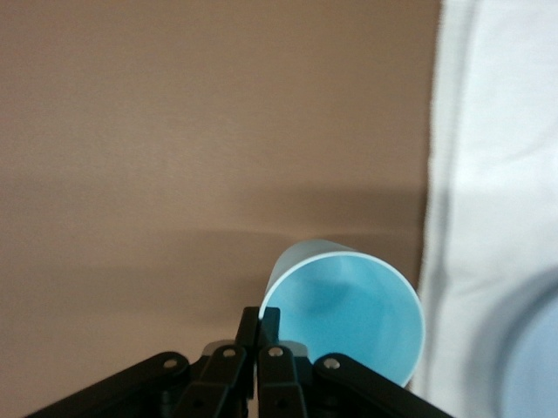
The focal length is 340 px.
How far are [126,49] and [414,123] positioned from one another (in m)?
0.221

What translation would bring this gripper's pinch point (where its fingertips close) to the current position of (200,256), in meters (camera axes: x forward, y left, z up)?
(0.097, 0.053, 0.028)

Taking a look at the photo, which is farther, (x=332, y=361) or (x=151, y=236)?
(x=151, y=236)

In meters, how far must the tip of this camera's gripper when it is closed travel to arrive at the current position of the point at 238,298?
0.103

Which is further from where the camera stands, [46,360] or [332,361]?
[46,360]

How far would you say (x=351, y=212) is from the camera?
0.259 metres

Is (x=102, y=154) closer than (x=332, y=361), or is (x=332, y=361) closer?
(x=332, y=361)

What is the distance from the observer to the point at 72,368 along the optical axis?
0.268 metres

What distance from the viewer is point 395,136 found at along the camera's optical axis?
0.254 meters

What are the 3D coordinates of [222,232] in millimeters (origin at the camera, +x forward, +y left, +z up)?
(260, 45, -15)

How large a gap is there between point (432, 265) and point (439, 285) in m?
0.017

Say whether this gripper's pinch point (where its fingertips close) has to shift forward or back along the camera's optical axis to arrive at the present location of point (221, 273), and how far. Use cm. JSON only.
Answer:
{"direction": "forward", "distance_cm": 9.9}

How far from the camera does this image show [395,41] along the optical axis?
0.248 m

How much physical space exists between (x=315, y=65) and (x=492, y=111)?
0.137 metres

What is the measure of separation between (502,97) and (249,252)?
223mm

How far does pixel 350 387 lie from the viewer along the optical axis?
0.322 ft

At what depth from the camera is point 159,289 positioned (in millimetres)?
264

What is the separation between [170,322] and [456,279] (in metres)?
0.227

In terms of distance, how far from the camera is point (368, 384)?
0.099 meters

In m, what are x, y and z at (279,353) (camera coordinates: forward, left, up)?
(0.117, 0.001, -0.049)

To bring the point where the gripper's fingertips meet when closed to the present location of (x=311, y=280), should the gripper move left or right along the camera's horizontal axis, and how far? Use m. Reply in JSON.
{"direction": "right", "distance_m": 0.031}

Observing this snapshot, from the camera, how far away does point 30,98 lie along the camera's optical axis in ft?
0.817

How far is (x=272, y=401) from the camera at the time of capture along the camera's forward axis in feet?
0.284

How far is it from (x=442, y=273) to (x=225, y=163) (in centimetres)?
18.8

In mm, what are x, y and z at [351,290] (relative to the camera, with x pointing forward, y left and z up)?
(222, -46, -51)
